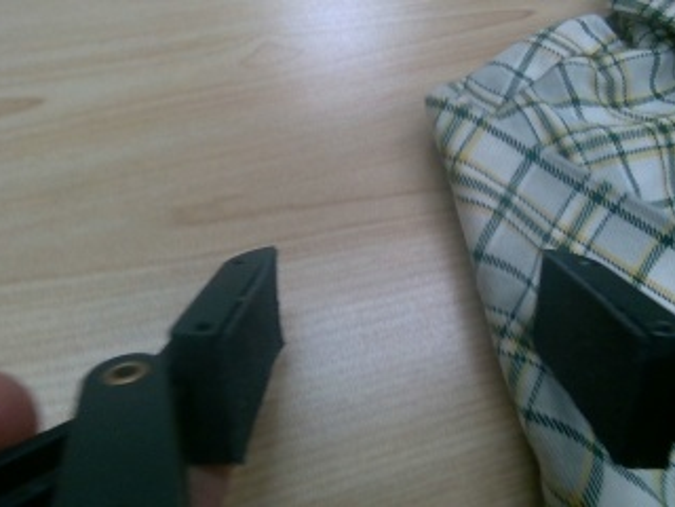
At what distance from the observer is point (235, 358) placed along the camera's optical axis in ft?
0.231

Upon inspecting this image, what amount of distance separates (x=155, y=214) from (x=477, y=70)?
4.38 inches

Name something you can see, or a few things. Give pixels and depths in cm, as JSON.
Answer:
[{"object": "sleeve cloth", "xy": [598, 212], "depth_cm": 11.7}]

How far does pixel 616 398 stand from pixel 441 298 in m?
0.057

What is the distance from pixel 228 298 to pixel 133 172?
0.080 m

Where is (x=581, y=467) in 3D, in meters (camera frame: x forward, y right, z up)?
(0.078, 0.043, -0.038)

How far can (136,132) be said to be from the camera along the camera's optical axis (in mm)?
144

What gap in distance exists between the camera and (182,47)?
161 mm

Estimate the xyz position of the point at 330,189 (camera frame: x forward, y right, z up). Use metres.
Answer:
(0.135, -0.002, 0.019)

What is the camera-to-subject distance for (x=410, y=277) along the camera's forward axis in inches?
4.83

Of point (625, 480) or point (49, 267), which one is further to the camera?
point (49, 267)

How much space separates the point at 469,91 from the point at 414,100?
18 millimetres

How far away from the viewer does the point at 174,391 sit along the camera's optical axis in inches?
2.57

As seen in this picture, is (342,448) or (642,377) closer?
(642,377)

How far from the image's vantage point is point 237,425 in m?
0.070

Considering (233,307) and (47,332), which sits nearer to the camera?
(233,307)

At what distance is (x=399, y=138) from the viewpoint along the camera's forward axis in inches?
5.65

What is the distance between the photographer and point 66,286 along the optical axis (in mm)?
122
